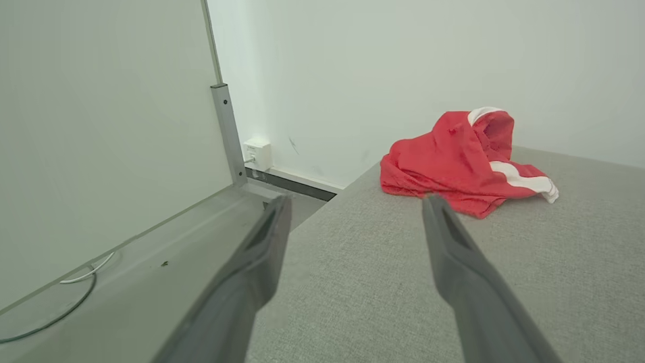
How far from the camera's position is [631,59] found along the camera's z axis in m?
0.503

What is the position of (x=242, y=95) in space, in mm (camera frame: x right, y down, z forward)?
(-252, -272, 1085)

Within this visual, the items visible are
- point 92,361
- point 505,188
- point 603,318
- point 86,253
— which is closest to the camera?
point 603,318

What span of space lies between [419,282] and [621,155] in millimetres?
567

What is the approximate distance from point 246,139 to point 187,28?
1.309 ft

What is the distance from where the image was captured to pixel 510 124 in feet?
1.321

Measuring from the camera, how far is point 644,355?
0.624 feet

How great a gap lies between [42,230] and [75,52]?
13.89 inches

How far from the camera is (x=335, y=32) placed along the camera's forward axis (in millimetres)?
812

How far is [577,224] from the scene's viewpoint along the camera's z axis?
0.993 feet

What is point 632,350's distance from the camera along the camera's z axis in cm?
19.5

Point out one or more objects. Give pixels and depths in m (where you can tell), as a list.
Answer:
- garment (461, 161): 0.378 m
- thin cable (52, 322)

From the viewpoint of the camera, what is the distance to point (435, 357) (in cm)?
22.3

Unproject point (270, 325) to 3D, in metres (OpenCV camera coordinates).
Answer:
(-0.043, 0.121, 0.273)

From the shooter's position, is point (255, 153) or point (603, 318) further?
point (255, 153)

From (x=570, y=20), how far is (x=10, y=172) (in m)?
1.034

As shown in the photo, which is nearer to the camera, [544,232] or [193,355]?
[193,355]

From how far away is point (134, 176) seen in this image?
2.648 ft
